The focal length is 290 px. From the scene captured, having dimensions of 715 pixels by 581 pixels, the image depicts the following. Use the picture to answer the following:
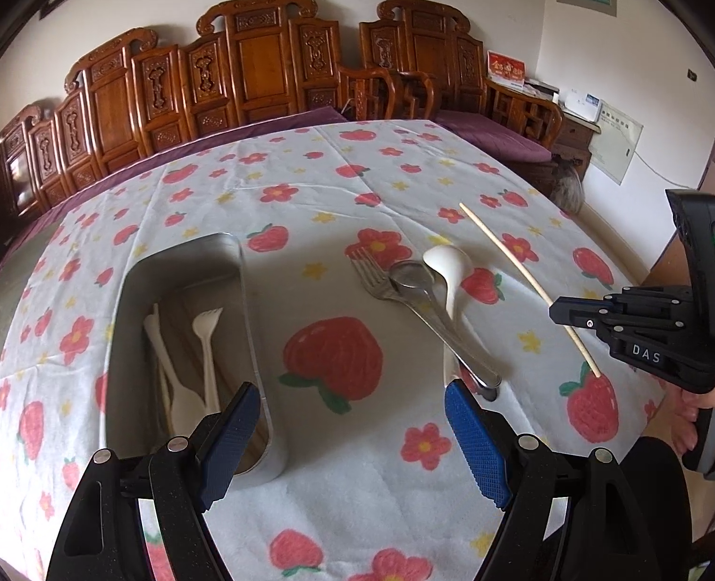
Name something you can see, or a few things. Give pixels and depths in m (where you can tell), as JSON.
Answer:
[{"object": "white fork", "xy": [208, 332], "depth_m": 0.212}, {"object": "white spoon", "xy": [165, 361], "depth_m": 0.206}, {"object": "metal tin", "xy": [255, 347]}, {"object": "chopstick", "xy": [506, 252]}]

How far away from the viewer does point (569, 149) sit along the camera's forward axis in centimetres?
112.3

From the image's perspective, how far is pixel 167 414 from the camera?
0.178 meters

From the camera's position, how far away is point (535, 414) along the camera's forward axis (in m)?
0.189

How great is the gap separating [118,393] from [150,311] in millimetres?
112

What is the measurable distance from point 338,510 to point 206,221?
1.207 ft

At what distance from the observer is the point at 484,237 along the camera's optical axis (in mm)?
334

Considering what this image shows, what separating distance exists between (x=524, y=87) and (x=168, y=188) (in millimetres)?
1860

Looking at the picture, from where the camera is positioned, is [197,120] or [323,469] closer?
[323,469]

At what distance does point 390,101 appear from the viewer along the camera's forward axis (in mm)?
703

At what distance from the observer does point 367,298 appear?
266 mm

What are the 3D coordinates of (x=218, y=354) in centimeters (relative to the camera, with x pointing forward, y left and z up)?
(22.1, 11.7, -5.3)

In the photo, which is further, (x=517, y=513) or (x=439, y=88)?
(x=439, y=88)

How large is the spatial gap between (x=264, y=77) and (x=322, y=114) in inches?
12.74

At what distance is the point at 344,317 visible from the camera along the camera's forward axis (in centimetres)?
25.0

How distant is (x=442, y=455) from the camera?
0.568 feet

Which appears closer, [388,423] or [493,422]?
[493,422]

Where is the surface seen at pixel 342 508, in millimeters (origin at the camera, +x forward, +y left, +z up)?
(149, 9, -140)
